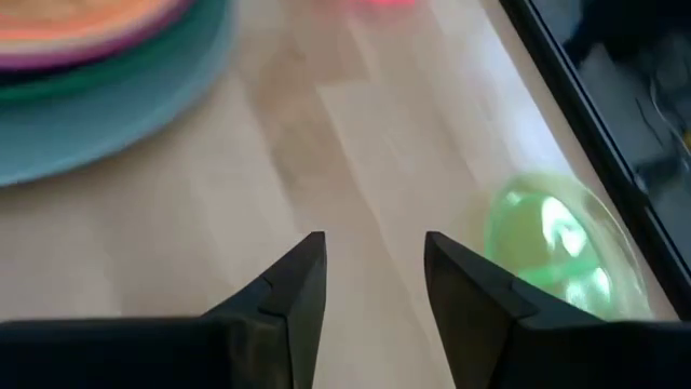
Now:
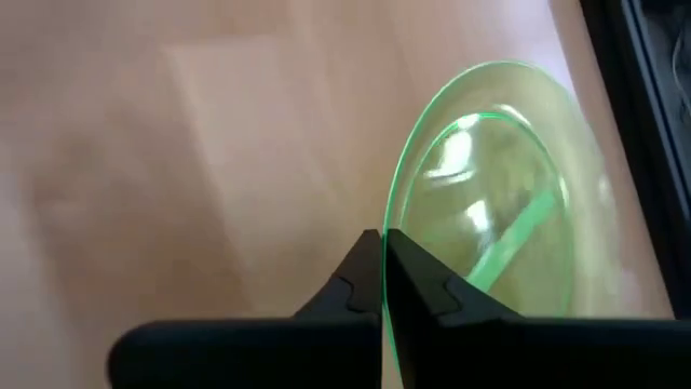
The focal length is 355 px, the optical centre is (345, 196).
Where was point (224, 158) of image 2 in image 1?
[358, 145]
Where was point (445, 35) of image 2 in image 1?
[456, 83]
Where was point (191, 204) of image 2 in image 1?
[347, 165]
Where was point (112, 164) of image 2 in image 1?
[314, 147]
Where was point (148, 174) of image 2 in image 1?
[328, 152]
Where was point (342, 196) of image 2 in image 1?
[415, 164]
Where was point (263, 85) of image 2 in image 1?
[370, 112]
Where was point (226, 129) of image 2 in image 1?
[357, 132]
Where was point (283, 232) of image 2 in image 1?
[389, 181]
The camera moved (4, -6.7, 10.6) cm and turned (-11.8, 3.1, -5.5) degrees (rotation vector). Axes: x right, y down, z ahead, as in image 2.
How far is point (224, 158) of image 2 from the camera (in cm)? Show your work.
In image 1: (358, 145)
Lens distortion: small
Without the rotation = (358, 145) rotated by (11.8, -3.1, 5.5) degrees = (348, 68)
Parallax in x = 348 - 224 = 124 px
Pixels from centre = 348 - 345 = 3 px
Depth = (focal length * move right - pixels from centre * move ahead) / parallax = (355 * 4 - 3 * 10.6) / 124 = (1420 - 31.8) / 124 = 1388.2 / 124 = 11.2 cm
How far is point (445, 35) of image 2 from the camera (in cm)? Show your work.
In image 1: (456, 83)
Lens distortion: small
Without the rotation = (456, 83) rotated by (11.8, -3.1, 5.5) degrees = (459, 10)
Parallax in y = 10 - 35 = -25 px
Pixels from centre = 10 - 196 = -186 px
Depth = (focal length * move down - pixels from centre * move ahead) / parallax = (355 * (-6.7) - (-186) * 10.6) / (-25) = (-2378.5 - (-1971.6)) / (-25) = -406.9 / (-25) = 16.3 cm
